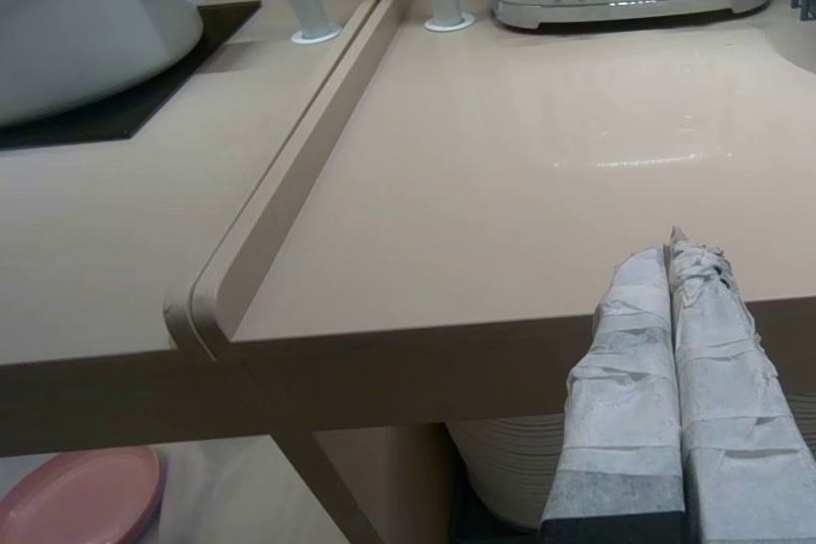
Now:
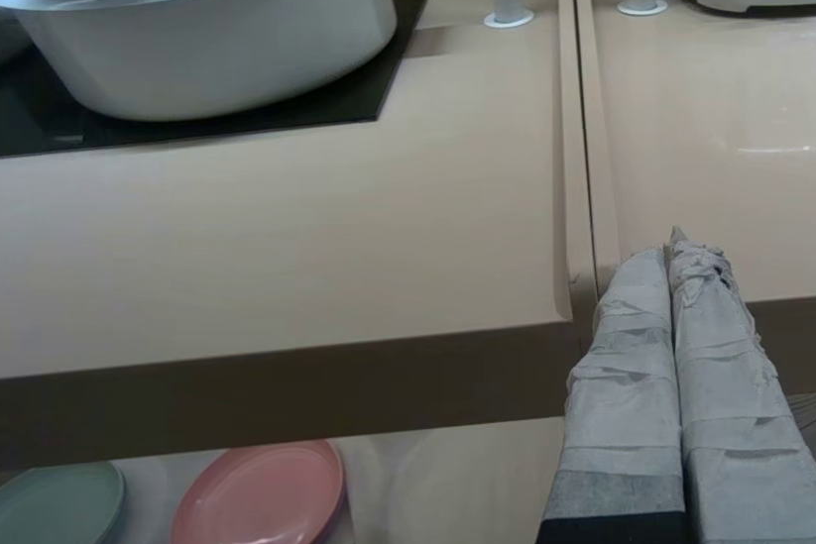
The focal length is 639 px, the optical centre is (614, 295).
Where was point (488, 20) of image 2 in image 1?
[296, 36]
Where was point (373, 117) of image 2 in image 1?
[127, 135]
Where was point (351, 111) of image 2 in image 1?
[107, 129]
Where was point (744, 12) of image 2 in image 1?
[536, 28]
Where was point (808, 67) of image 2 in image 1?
[566, 87]
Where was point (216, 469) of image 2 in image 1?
[37, 478]
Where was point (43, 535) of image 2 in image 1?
out of view
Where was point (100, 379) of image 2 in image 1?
out of view
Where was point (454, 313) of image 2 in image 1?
[80, 337]
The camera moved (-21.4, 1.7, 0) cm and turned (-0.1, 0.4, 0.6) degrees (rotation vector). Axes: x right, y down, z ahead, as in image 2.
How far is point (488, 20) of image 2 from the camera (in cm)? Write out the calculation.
Match in image 1: (296, 36)
Lens distortion: small
Without the rotation = (296, 36) rotated by (0.1, -0.4, -0.6) degrees = (287, 37)
Shift in x = 287 - 488 = -201 px
Pixels from centre = 287 - 614 = -327 px
Depth = (focal length * move right - pixels from centre * move ahead) / shift = (639 * (-21.4) - (-327) * 0) / (-201) = (-13674.6 - 0) / (-201) = -13674.6 / (-201) = 68.0 cm
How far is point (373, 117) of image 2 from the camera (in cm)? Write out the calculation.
Match in image 1: (127, 135)
Lens distortion: small
Without the rotation = (127, 135) rotated by (0.1, -0.4, -0.6) degrees = (118, 138)
Shift in x = 118 - 373 = -255 px
Pixels from centre = 118 - 614 = -496 px
Depth = (focal length * move right - pixels from centre * move ahead) / shift = (639 * (-21.4) - (-496) * 0) / (-255) = (-13674.6 - 0) / (-255) = -13674.6 / (-255) = 53.6 cm
